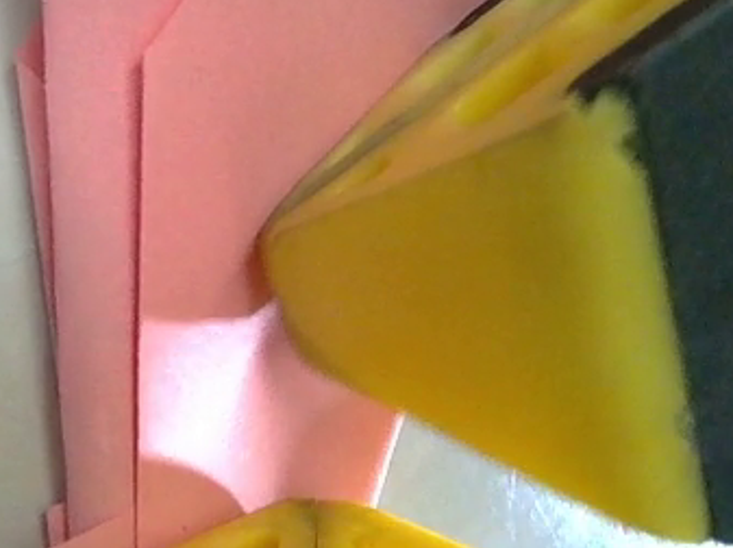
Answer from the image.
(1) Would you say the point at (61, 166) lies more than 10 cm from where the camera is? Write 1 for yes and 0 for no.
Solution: 0
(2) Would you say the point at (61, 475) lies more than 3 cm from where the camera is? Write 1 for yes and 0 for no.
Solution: 1
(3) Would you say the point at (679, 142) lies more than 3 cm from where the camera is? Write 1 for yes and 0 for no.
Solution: 1
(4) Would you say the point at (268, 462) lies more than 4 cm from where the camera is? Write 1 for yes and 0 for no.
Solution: 1
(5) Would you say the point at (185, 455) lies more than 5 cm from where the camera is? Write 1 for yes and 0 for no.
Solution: 1
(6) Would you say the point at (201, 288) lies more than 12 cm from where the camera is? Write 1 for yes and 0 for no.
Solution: 0
